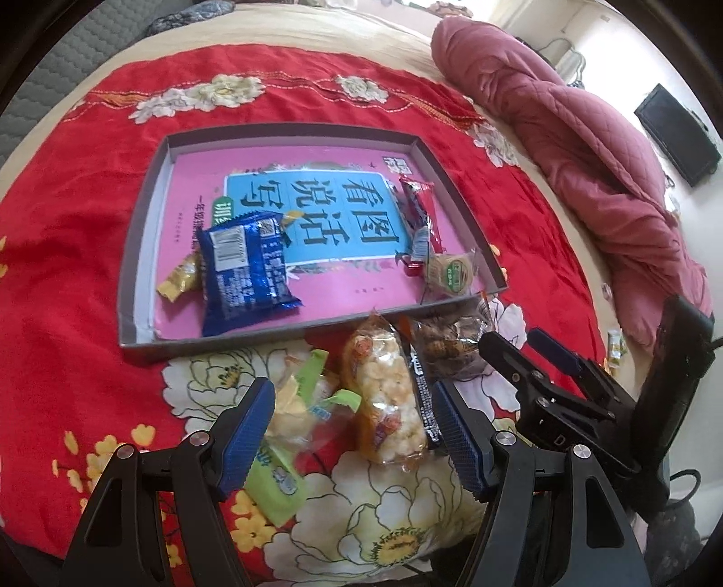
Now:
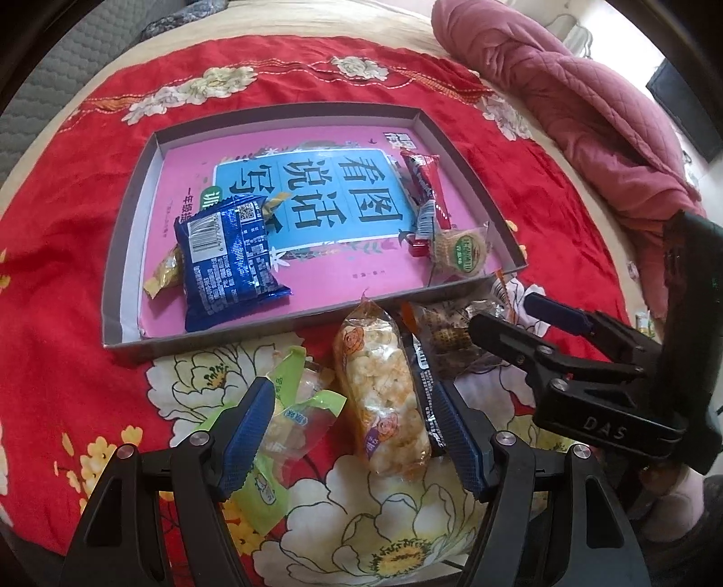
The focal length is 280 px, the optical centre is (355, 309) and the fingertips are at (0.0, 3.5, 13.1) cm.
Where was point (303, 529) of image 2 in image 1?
[312, 520]
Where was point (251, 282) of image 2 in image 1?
[269, 292]
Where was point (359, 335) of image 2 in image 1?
[369, 344]
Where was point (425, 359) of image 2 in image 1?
[420, 366]
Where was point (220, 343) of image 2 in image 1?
[236, 347]
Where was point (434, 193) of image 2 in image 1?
[429, 219]
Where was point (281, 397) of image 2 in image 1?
[302, 395]
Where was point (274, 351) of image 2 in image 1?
[286, 355]
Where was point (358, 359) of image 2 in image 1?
[368, 364]
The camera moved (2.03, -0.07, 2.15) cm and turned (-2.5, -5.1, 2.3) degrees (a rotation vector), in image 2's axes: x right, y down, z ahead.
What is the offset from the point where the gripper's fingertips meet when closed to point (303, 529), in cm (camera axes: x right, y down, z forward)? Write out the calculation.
Match in image 1: (312, 520)
Lens distortion: too large to triangulate
Estimated depth ≈ 12.1 cm
Right of the camera ≈ -3.0 cm
Down from the camera ≈ 12.6 cm
From the fingertips = (right, down, depth) - fingertips = (-3.0, 12.6, 12.1) - (0.0, 3.5, 13.1) = (-3.0, 9.1, -1.0) cm
Between the fingers? no
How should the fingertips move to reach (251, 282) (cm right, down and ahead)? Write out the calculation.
Match in image 1: (269, 292)
Lens distortion: small
Without the rotation = (269, 292) rotated by (2.5, 5.1, -2.3) degrees = (295, 283)
Disparity in x = 295 - 251 = 44 px
Pixels from centre = 295 - 355 = -60 px
Depth = (focal length * move right - pixels from centre * move ahead) / disparity = (280 * 2.03 - (-60) * 2.15) / 44 = (568.4 - (-129)) / 44 = 697.4 / 44 = 15.8 cm
Right of the camera ≈ -6.2 cm
Down from the camera ≈ -1.6 cm
From the fingertips = (right, down, depth) - fingertips = (-6.2, -1.6, 15.8) - (0.0, 3.5, 13.1) = (-6.2, -5.1, 2.7) cm
Between the fingers? no
